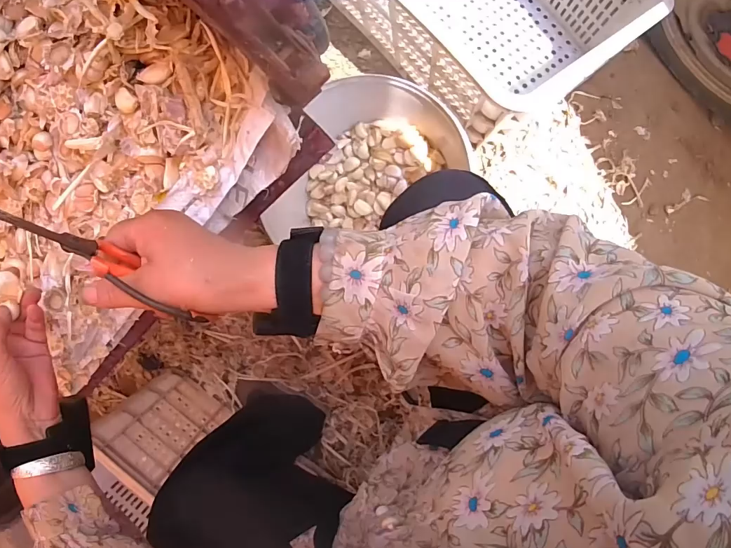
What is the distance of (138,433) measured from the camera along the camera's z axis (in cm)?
54.3

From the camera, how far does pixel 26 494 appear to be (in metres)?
0.215

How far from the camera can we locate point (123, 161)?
339mm

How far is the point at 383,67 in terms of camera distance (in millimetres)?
734

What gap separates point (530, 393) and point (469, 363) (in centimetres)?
4.9

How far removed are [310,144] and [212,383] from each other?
0.533 meters

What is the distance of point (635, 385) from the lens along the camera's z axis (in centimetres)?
14.4

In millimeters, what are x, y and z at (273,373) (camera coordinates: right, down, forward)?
(-159, 176, 732)

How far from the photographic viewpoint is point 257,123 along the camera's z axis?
0.302 meters

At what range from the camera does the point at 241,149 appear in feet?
1.041

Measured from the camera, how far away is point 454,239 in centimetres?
23.3

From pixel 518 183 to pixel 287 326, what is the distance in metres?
0.557

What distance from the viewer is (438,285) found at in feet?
0.747

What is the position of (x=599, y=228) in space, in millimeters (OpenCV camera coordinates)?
(440, -83, 721)

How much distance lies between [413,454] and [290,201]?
0.447 m

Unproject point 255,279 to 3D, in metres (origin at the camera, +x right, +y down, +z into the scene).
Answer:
(-0.064, 0.003, 0.247)
